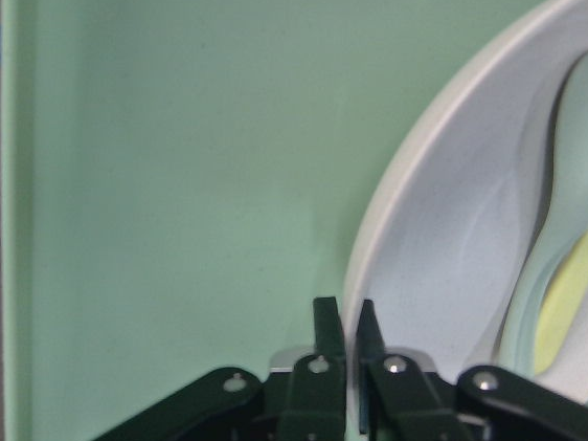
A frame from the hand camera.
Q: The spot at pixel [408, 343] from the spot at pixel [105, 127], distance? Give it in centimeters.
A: 13.2
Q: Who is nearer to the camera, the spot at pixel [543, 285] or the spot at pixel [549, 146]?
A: spot at pixel [549, 146]
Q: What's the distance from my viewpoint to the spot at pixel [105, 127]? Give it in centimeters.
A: 14.9
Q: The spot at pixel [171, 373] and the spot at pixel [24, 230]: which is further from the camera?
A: spot at pixel [171, 373]
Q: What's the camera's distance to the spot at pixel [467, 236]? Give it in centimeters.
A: 17.6
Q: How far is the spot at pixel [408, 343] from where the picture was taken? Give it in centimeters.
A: 18.9
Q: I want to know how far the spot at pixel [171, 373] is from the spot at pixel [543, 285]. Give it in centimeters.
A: 15.4
